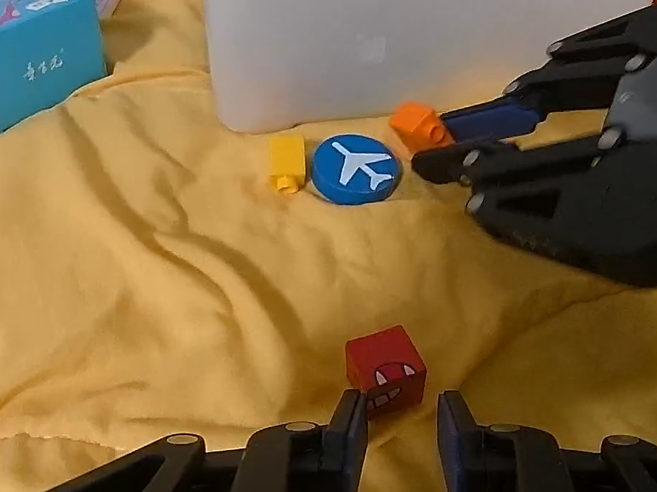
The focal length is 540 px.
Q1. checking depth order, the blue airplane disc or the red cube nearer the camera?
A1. red cube

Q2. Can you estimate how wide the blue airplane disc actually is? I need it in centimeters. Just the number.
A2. 4.0

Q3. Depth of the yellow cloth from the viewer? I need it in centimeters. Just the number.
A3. 18.1

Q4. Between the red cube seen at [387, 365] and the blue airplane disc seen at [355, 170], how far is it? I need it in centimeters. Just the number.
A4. 10.4

